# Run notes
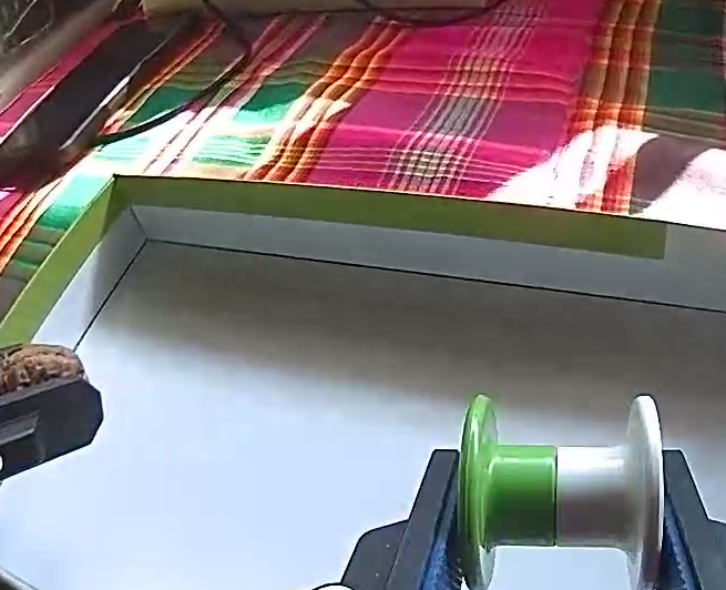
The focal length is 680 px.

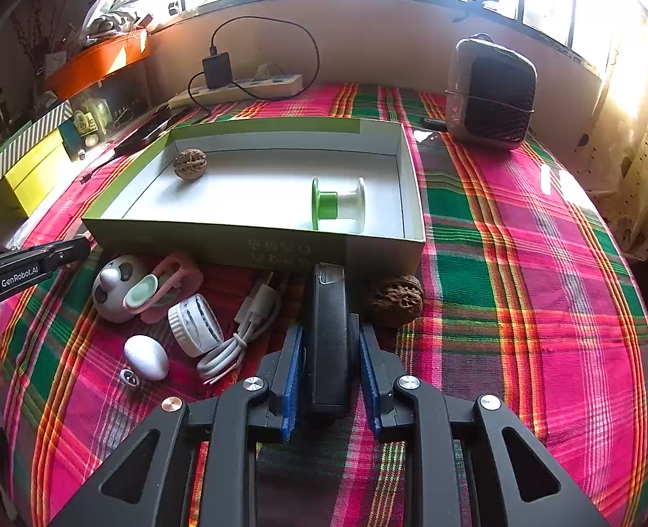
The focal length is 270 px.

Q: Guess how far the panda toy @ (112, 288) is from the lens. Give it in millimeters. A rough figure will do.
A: 126
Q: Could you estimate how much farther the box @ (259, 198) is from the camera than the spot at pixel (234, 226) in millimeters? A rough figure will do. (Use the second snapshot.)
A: 70
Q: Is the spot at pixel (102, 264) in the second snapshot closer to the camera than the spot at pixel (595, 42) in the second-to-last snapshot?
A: yep
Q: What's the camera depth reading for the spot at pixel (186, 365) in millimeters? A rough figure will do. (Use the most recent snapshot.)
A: 119
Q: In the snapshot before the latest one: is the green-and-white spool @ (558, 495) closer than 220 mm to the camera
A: yep
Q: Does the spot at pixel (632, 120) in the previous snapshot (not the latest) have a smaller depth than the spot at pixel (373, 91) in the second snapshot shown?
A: yep
